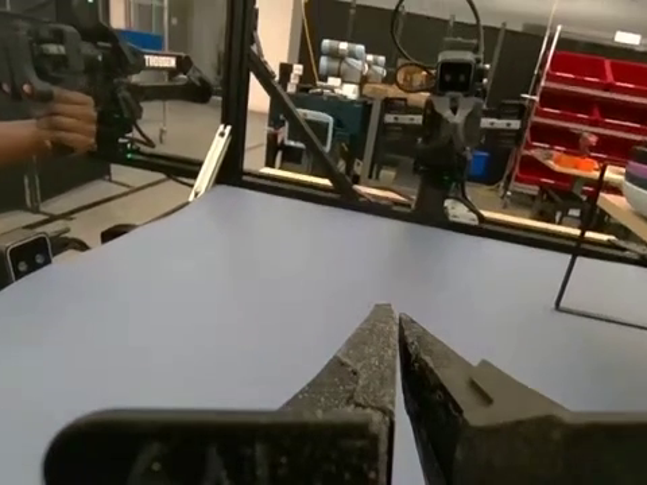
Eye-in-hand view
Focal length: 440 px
The depth at point (612, 43) is twelve feet.
The distance between the camera and point (368, 124) comes out to nine feet.
Point (200, 156) has a depth from the camera of three feet.
Relative to the camera, point (274, 225) sits at a depth of two feet.
The camera is separated from point (545, 70) by eleven feet.
The distance from the camera to point (632, 70) is eleven feet.
